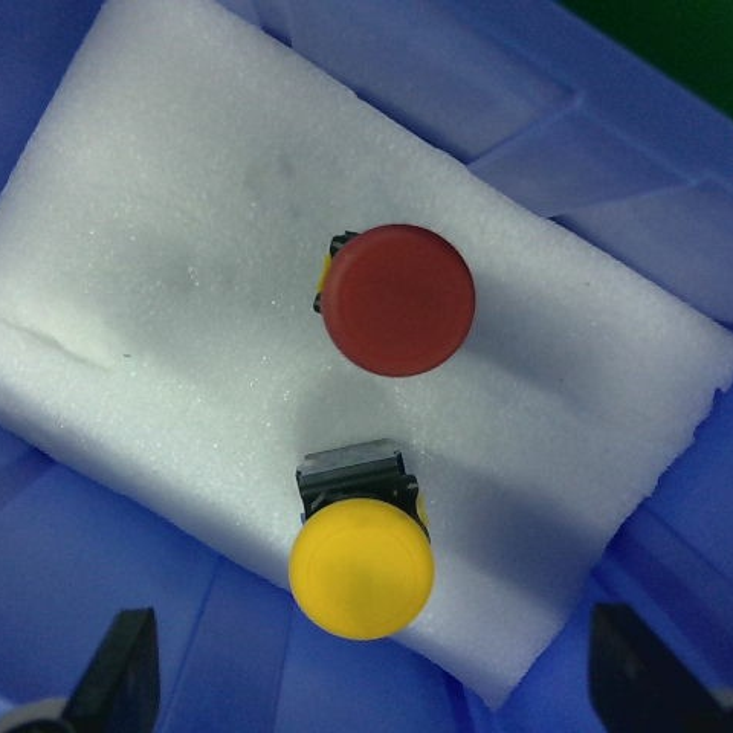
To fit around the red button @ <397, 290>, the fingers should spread 3.7cm.
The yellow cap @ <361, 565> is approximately 3.8cm in width.
